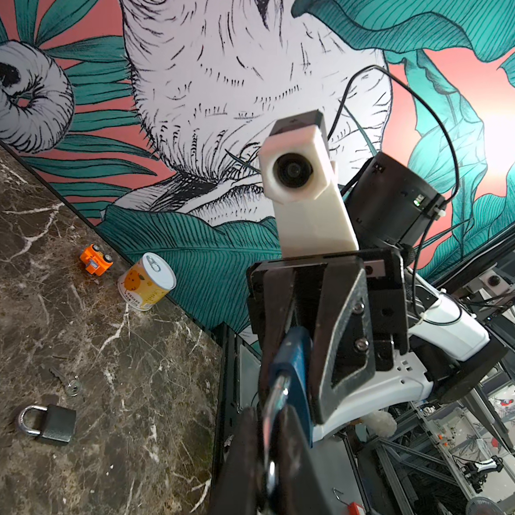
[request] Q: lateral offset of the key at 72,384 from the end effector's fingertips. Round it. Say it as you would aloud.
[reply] left by nine inches
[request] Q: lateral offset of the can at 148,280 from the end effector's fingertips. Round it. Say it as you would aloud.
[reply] left by eight inches
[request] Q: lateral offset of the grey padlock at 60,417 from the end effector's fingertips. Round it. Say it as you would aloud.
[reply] left by eight inches
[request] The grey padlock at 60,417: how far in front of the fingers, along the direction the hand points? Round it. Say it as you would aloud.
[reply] six inches
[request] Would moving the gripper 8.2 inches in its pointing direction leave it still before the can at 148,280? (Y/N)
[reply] Y
